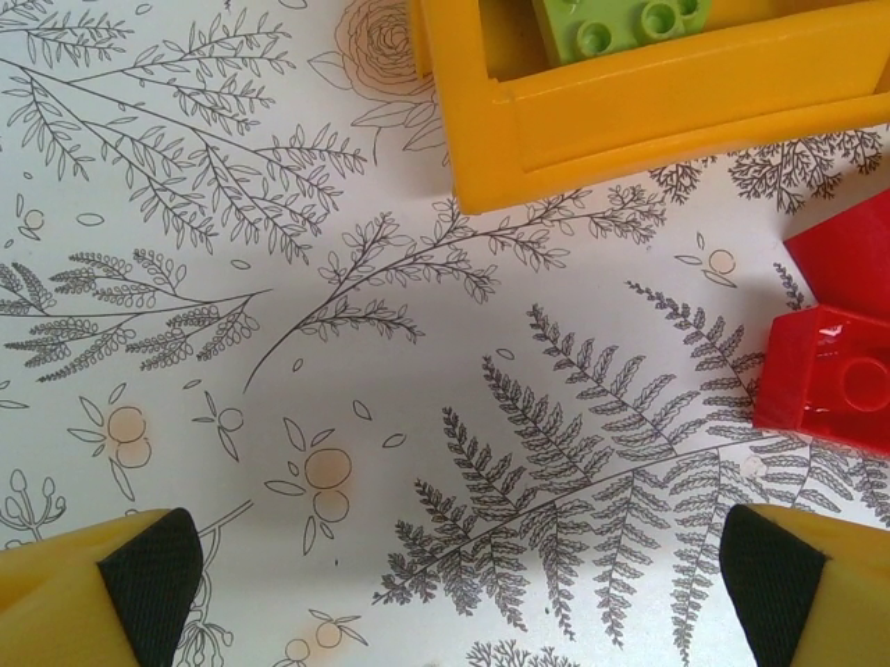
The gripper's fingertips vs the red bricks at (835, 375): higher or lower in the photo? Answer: lower
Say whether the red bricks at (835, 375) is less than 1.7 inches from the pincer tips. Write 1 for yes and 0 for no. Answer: 0
